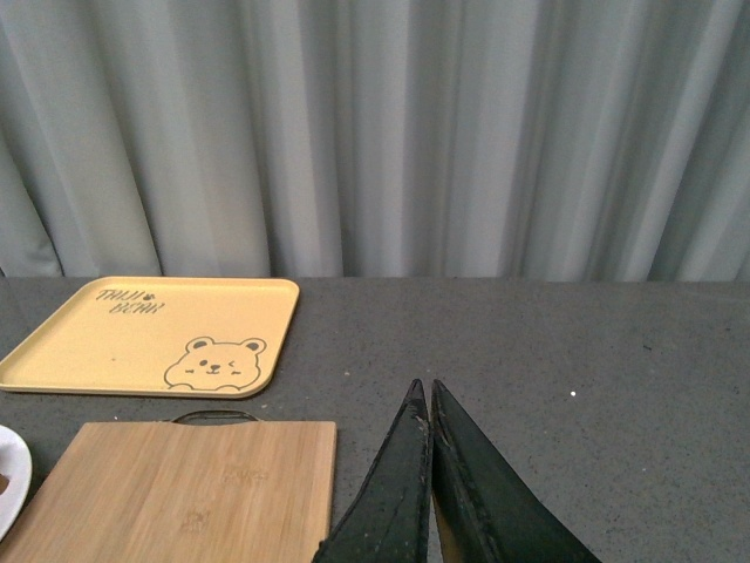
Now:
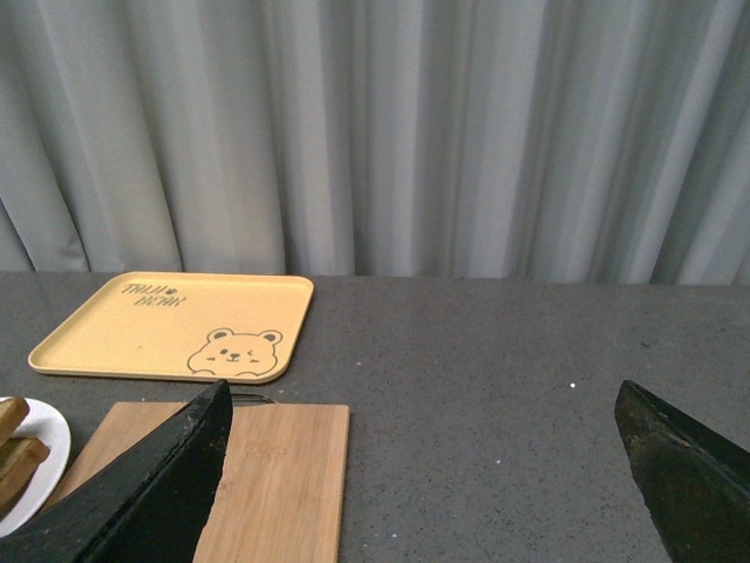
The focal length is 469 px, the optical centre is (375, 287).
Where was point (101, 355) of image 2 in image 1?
[72, 369]
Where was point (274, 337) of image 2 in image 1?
[257, 345]
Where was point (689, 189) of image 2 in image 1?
[691, 182]
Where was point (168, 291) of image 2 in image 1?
[145, 297]
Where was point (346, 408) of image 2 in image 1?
[333, 425]
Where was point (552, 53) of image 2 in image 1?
[547, 40]
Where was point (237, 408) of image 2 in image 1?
[215, 427]
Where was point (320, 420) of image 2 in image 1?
[305, 439]
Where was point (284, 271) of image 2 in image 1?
[268, 273]
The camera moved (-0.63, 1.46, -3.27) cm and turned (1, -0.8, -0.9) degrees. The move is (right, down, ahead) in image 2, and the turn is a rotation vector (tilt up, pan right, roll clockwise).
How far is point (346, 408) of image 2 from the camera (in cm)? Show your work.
Same point in image 1: (333, 425)
Lens distortion: small
Corrected for the turn = (333, 425) rotated by (-1, 0.8, 0.9) degrees = (337, 433)
Parallax in y = 433 - 408 = 25 px
Pixels from centre = 433 - 287 = 146 px
Depth = (focal length * move down - pixels from centre * move ahead) / parallax = (469 * 1.46 - 146 * (-3.27)) / 25 = (684.74 - (-477.42)) / 25 = 1162.16 / 25 = 46.5 cm
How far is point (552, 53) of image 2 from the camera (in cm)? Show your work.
Same point in image 1: (547, 40)
Lens distortion: small
Corrected for the turn = (547, 40) rotated by (-1, 0.8, 0.9) degrees = (557, 52)
Parallax in x = 557 - 552 = 5 px, too small to triangulate
Depth ~ 58.8 cm
